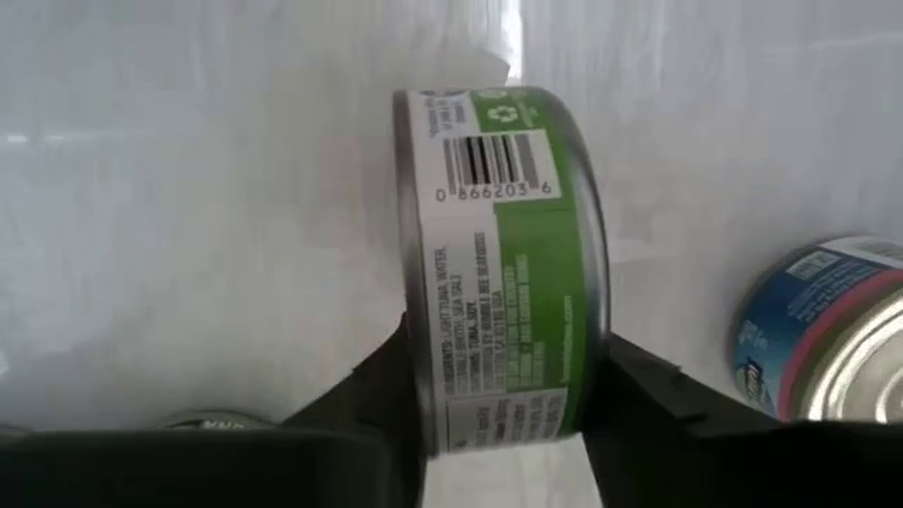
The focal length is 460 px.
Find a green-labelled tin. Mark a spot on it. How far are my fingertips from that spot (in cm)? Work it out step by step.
Where the fingertips would meet: pixel (504, 335), depth ≈ 10.9 cm
Green-labelled tin: pixel (502, 268), depth ≈ 7.0 cm
Ahead = object depth − fingertip depth = 7.0 − 10.9 = -3.9 cm
Right of the fingertips ≈ -0.4 cm
Down from the fingertips ≈ -1.7 cm
Distance = √(ahead² + right² + down²) = √((-3.9)² + (-0.4)² + (-1.7)²) = 4.3 cm
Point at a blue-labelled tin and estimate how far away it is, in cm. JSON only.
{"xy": [834, 332], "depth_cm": 13.6}
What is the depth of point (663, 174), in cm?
15.5
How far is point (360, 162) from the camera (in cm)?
14.8
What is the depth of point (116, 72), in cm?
13.7
